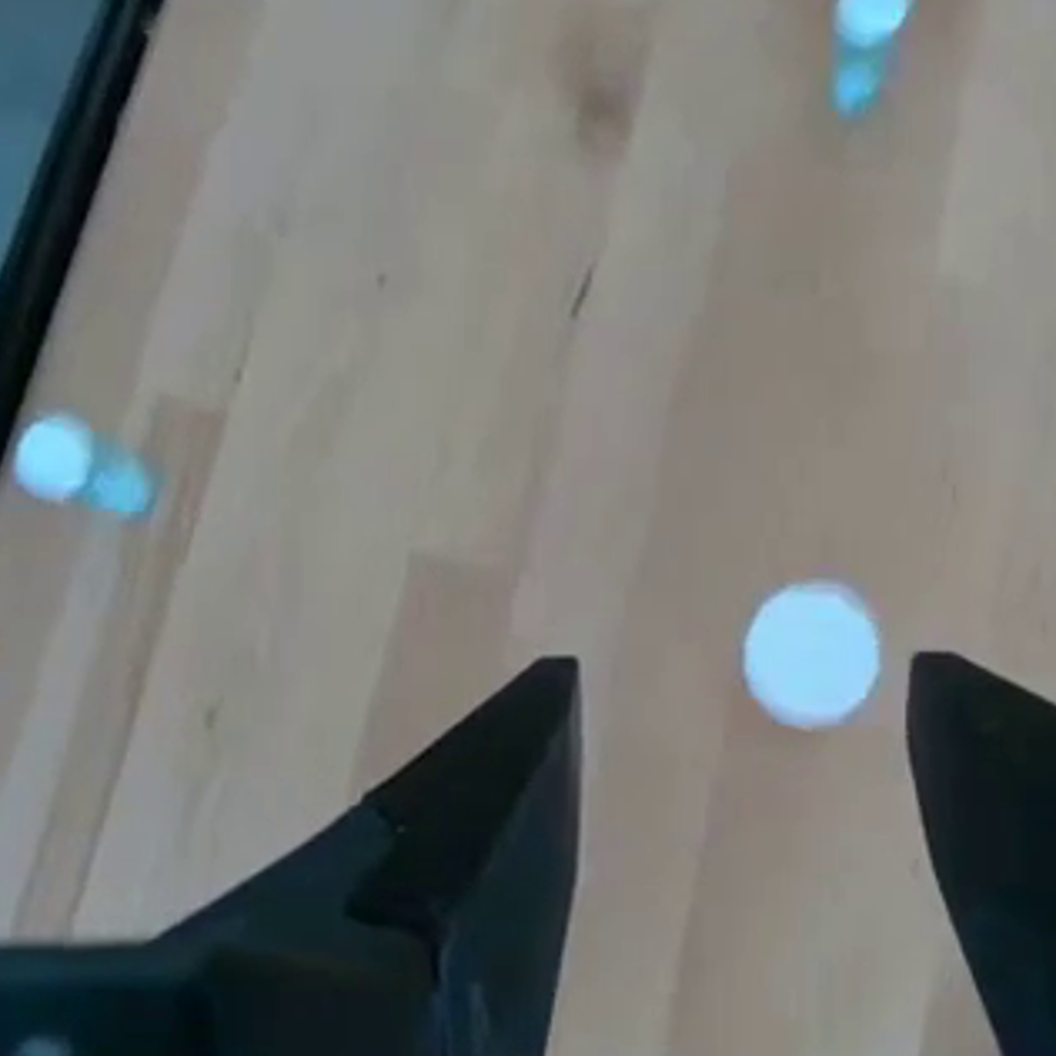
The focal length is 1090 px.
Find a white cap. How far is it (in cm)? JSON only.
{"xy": [55, 452], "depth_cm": 40.2}
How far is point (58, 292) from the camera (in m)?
0.485
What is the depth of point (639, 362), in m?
0.460
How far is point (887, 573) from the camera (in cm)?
43.5
